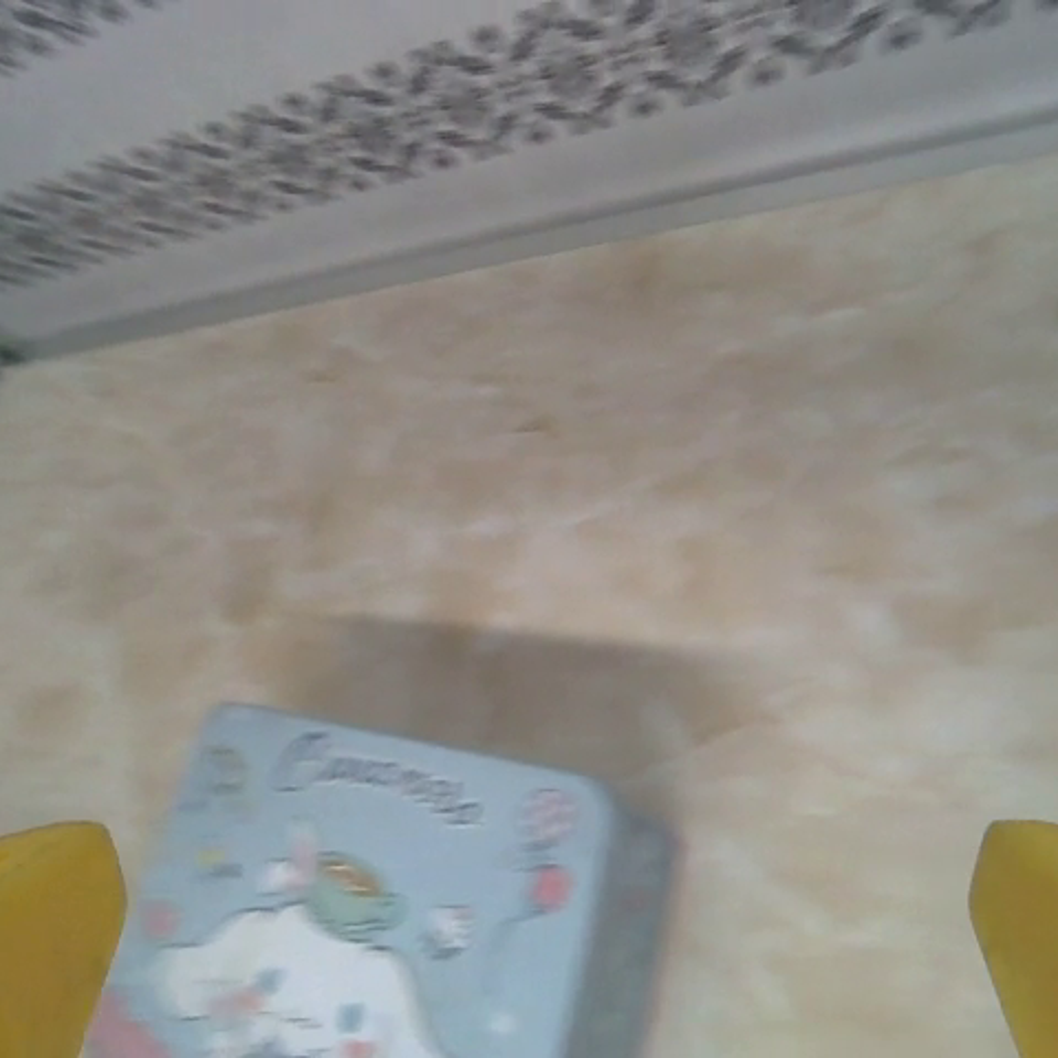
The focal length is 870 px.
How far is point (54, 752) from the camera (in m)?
0.472
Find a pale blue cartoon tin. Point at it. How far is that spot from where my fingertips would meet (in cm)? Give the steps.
Where the fingertips would meet: pixel (548, 866), depth ≈ 9.3 cm
Pale blue cartoon tin: pixel (358, 893), depth ≈ 27.0 cm
Forward = object depth - fingertip depth = 27.0 - 9.3 = 17.7 cm
Right of the fingertips ≈ -5.8 cm
Down from the fingertips ≈ 7.6 cm
Total distance = √(forward² + right² + down²) = √(17.7² + (-5.8)² + 7.6²) = 20.1 cm
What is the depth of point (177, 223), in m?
0.566
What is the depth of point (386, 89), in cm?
44.4
